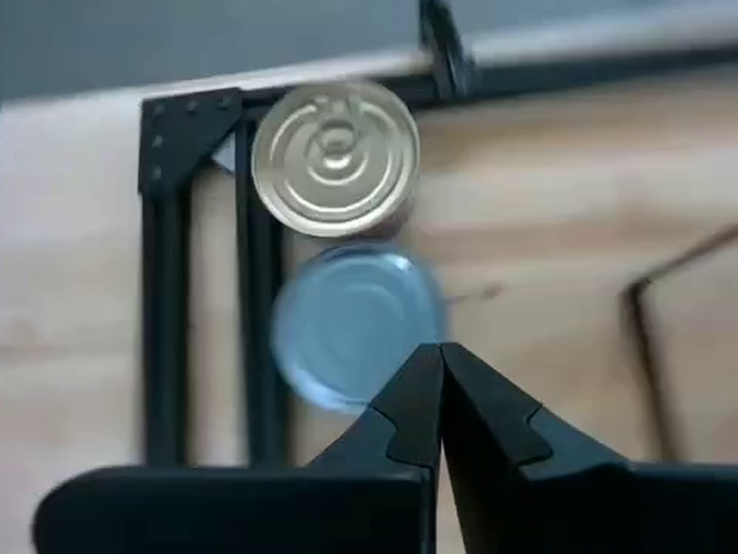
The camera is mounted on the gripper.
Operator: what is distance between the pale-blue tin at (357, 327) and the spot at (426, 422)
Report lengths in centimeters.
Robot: It comes to 17.7 centimeters.
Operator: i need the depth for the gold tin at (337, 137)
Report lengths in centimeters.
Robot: It's roughly 25.6 centimeters from the lens.
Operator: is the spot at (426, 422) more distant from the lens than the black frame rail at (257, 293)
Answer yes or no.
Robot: no
